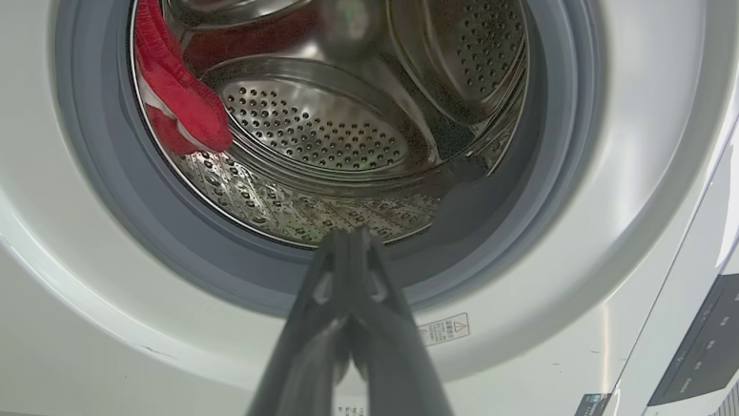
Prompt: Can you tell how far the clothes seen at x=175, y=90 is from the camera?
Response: About 407 mm from the camera.

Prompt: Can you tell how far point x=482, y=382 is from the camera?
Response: About 406 mm from the camera.

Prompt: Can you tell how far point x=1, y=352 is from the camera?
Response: About 410 mm from the camera.

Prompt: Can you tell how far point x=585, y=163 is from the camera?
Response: About 318 mm from the camera.

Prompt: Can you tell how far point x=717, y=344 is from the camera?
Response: About 392 mm from the camera.

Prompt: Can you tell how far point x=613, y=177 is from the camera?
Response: About 321 mm from the camera.

